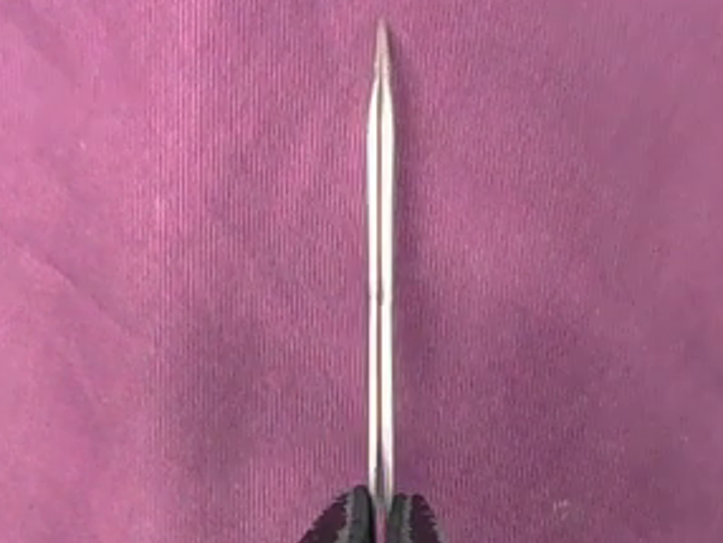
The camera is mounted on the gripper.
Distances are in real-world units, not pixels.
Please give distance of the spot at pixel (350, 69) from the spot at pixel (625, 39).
3.9 centimeters.

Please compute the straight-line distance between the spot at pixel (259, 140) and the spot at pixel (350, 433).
4.7 centimeters.

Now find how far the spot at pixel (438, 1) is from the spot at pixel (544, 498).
7.8 centimeters.

